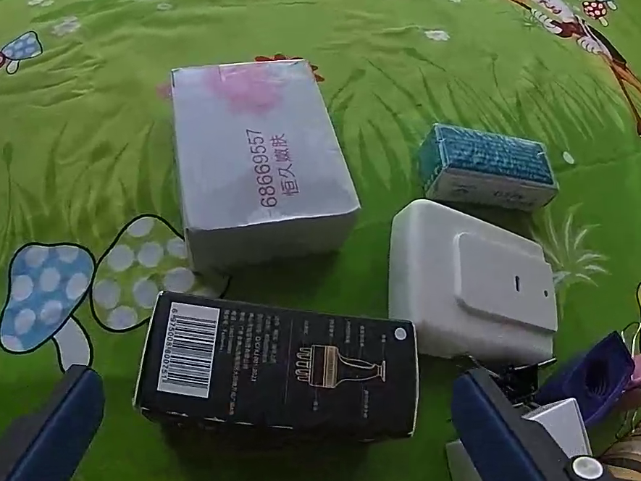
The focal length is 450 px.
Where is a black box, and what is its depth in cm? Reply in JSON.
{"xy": [279, 369], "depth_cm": 12.7}
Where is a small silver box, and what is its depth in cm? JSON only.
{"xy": [561, 424], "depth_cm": 12.5}
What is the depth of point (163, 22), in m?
0.26
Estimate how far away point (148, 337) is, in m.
0.13
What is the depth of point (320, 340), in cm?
13.2
